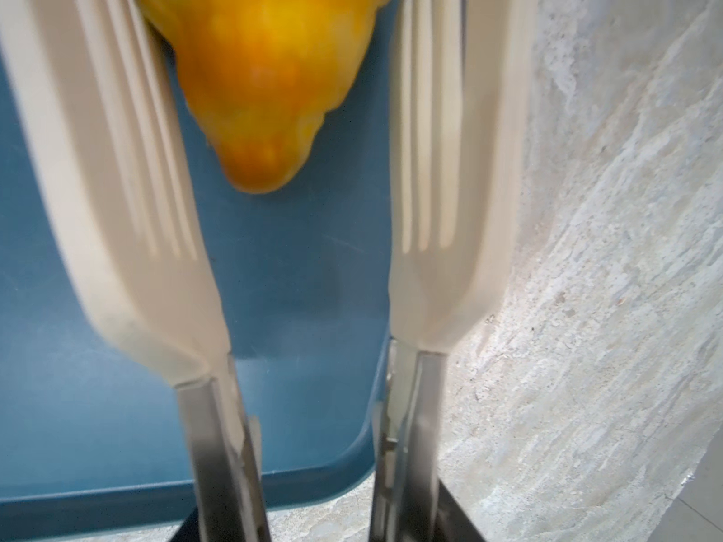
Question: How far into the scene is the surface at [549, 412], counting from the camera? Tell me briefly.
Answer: The depth is 20.2 cm.

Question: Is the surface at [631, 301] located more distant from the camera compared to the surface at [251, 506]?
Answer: Yes

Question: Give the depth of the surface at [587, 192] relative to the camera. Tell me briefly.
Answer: I'd estimate 15.8 cm.

